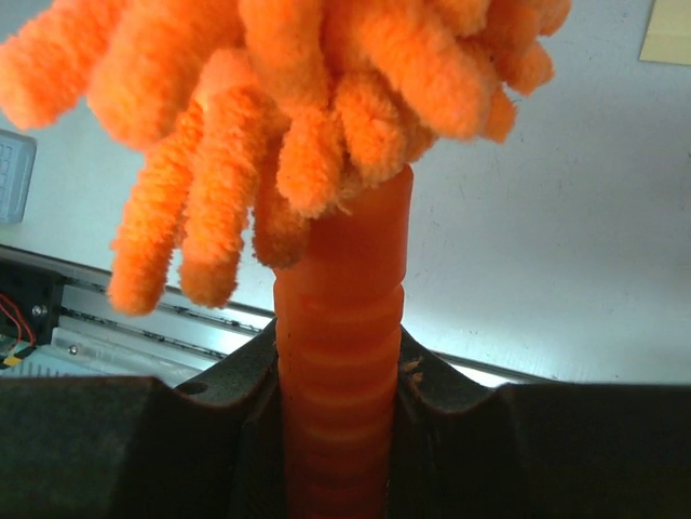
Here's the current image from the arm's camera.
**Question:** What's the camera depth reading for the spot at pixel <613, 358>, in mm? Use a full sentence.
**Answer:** The z-distance from the camera to the spot at pixel <613, 358> is 288 mm.

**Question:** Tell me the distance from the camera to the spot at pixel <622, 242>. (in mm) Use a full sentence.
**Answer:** From where the picture was taken, the spot at pixel <622, 242> is about 285 mm away.

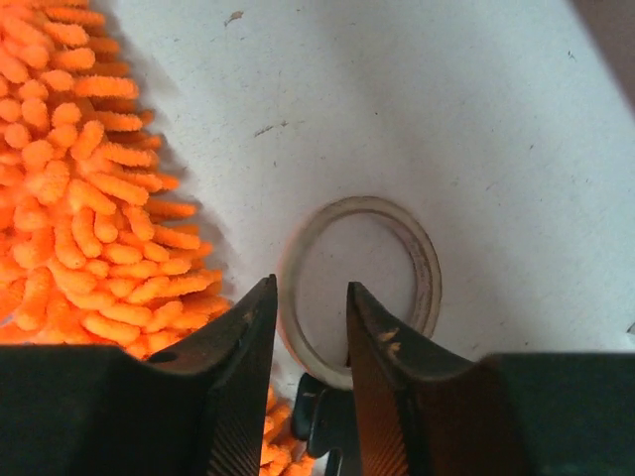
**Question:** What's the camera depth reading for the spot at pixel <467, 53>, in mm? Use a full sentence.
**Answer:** The z-distance from the camera to the spot at pixel <467, 53> is 217 mm.

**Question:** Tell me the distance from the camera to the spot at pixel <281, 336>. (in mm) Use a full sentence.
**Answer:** From where the picture was taken, the spot at pixel <281, 336> is about 196 mm away.

